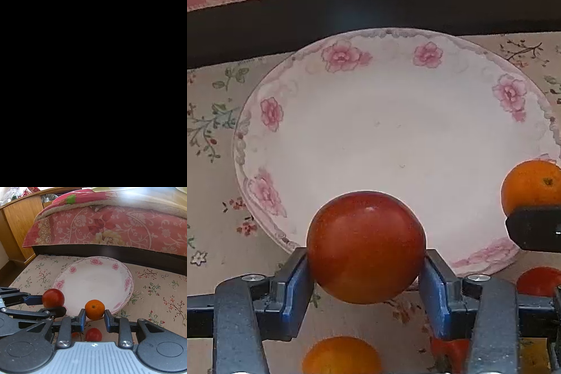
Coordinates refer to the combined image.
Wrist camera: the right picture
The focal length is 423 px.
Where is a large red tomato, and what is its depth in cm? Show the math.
Pixel: (366, 247)
Endpoints: (306, 247), (425, 247)
Apparent span = 425 − 306 = 119 px
Physical span ≈ 3.9 cm
Distance = focal length × physical span ÷ apparent span = 423 × 3.9 ÷ 119 = 13.9 cm
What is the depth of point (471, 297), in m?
0.107
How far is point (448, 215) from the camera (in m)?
0.219
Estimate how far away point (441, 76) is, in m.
0.274
